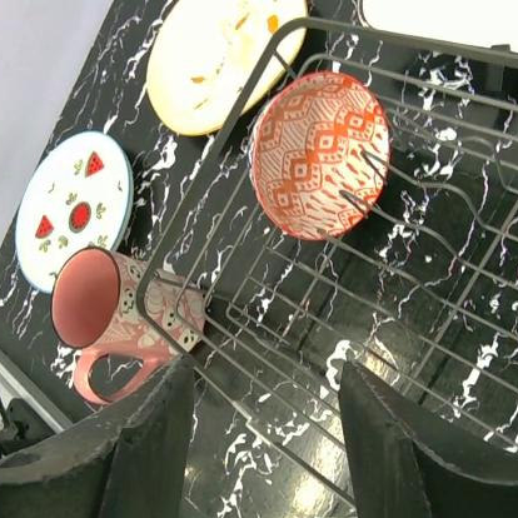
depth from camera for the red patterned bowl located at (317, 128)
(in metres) The depth is 0.390 metres.
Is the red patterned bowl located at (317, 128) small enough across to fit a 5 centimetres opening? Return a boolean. False
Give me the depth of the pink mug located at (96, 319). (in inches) It's roughly 16.0 inches from the lens.
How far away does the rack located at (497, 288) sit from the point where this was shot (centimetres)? It's about 35.5 centimetres away.
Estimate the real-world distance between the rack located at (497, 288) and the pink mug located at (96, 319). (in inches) Around 12.3 inches.
